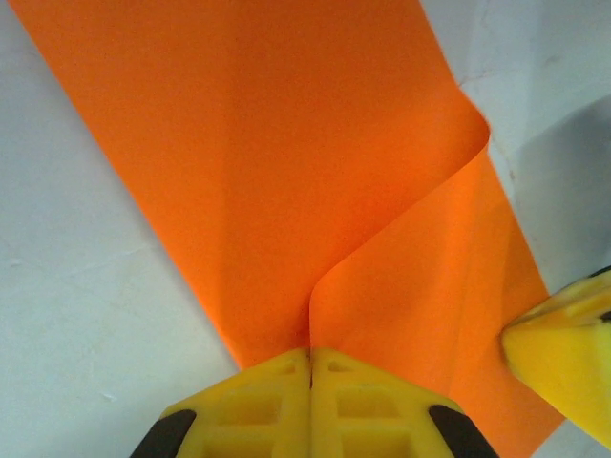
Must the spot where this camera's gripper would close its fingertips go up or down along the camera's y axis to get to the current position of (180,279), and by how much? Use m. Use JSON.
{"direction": "up", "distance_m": 0.023}

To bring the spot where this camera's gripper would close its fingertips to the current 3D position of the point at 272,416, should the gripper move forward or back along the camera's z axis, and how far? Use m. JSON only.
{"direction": "back", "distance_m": 0.021}

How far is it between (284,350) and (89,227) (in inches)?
2.20

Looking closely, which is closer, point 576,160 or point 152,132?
point 152,132

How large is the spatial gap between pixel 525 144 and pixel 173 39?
0.373ft

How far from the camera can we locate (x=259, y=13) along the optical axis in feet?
0.318

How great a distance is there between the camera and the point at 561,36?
13.1 centimetres

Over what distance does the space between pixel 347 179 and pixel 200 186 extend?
0.039 meters

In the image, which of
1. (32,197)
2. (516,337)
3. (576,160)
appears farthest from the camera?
(576,160)

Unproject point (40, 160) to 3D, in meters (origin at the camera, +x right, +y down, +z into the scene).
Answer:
(-0.058, -0.015, 0.082)

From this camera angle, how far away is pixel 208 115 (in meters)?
0.093

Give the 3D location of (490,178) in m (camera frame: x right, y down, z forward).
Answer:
(0.060, -0.016, 0.121)

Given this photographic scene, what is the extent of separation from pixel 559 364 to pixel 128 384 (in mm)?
110

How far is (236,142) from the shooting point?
0.095 metres

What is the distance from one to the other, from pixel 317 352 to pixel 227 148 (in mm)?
54

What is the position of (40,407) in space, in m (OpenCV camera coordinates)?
(-0.058, 0.040, 0.082)

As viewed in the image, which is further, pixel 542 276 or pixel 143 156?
pixel 542 276

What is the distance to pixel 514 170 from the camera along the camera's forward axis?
12.4 centimetres

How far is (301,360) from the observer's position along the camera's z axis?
83 millimetres

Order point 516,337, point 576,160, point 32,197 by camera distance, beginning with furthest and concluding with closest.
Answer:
point 576,160 > point 516,337 > point 32,197

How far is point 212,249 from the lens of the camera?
9.3 centimetres

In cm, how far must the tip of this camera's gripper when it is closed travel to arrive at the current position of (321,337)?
0.9

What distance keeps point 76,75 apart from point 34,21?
0.044ft

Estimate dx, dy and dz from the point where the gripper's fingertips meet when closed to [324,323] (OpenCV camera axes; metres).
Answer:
(0.003, -0.009, 0.007)

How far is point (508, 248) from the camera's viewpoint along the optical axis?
12.3cm

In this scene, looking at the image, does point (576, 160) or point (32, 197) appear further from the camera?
point (576, 160)

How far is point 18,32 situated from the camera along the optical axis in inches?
3.17
